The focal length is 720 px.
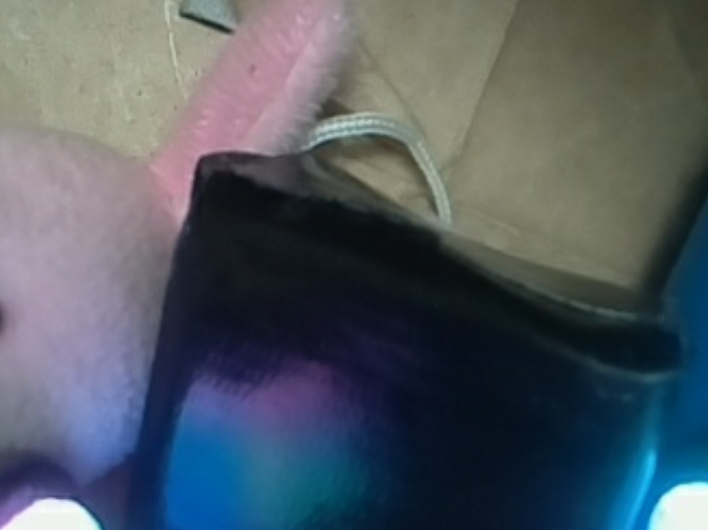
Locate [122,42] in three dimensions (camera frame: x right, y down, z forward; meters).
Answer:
(-0.027, -0.026, 0.083)

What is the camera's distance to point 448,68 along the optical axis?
88 millimetres

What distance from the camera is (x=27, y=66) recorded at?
0.265ft

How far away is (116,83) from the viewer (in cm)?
8.3

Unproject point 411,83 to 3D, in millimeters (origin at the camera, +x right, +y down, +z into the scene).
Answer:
(7, -22, 87)

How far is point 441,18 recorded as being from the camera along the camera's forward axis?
88 mm

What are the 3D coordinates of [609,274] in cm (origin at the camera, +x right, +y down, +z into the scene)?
(3.3, 0.1, 9.3)

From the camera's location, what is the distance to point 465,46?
0.09 metres

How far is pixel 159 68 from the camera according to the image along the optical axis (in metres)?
0.08

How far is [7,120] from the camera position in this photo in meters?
0.08

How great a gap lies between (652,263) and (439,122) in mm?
34

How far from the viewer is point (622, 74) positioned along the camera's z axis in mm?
92

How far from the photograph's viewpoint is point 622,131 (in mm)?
93
